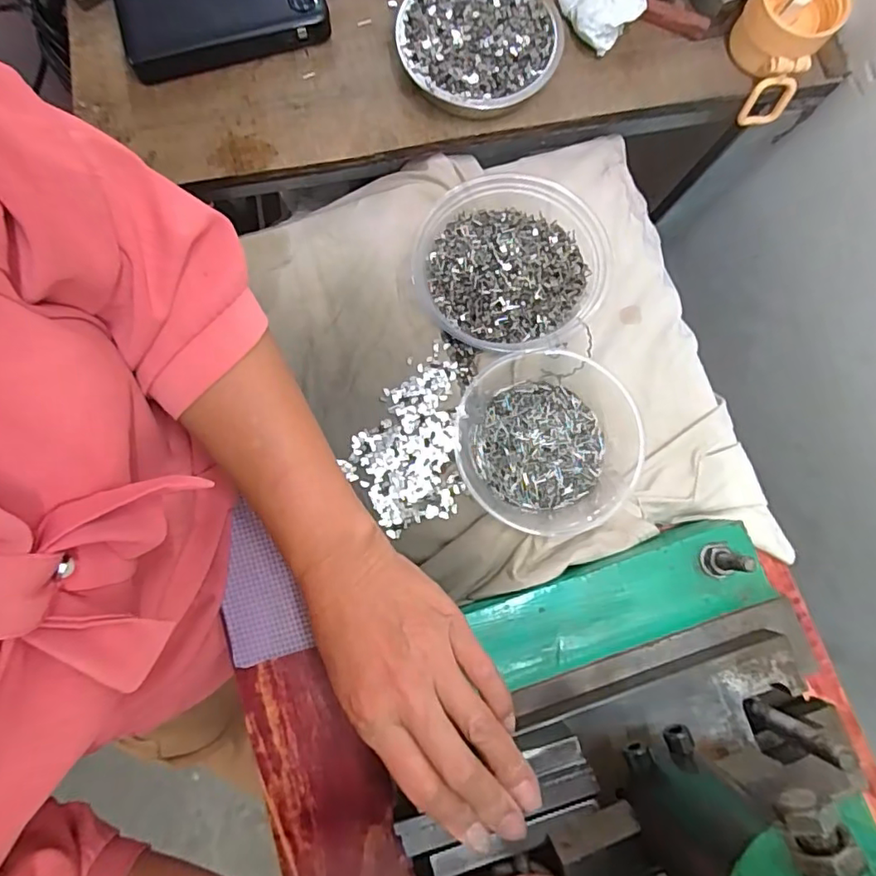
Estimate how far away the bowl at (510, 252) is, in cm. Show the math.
Opposite edges: (413, 262), (607, 262)
Real span ≈ 14.2 cm
Span in pixels = 607 - 413 = 194 px
Focal length ≈ 560 px
Distance from the camera = focal length · real span / span in pixels = 560 · 14.2 / 194 = 41.0 cm
